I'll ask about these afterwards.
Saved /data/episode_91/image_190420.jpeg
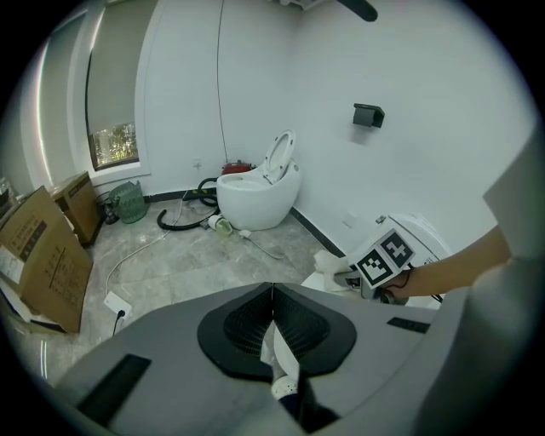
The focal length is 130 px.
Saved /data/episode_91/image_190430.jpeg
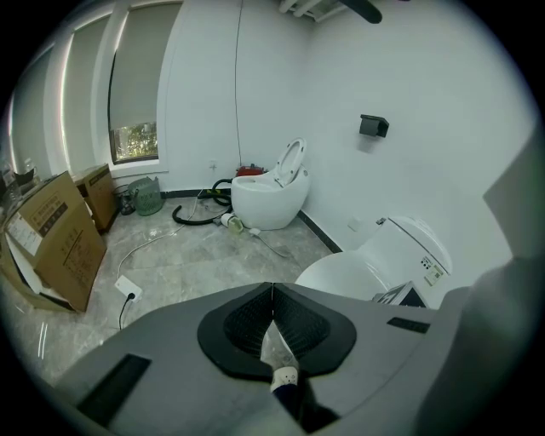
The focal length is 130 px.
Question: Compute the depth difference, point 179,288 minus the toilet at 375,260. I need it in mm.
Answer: The depth of point 179,288 exceeds that of the toilet at 375,260 by 119 millimeters.

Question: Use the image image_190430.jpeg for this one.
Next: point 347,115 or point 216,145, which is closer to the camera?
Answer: Of point 347,115 and point 216,145, the lower depth value goes to point 347,115.

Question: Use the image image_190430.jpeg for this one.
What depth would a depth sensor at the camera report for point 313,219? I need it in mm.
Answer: As far as I can tell, point 313,219 is 1346 millimeters from the camera.

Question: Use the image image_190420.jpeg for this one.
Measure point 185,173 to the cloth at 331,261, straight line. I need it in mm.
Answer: The Euclidean distance from point 185,173 to the cloth at 331,261 measures 1594 millimeters.

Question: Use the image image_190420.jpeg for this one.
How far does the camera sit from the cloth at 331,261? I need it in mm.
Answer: Measured from the camera, the cloth at 331,261 is 322 millimeters away.

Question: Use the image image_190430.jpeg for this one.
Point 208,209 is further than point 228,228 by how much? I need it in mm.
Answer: Point 208,209 sits deeper in the scene than point 228,228, by 243 millimeters.

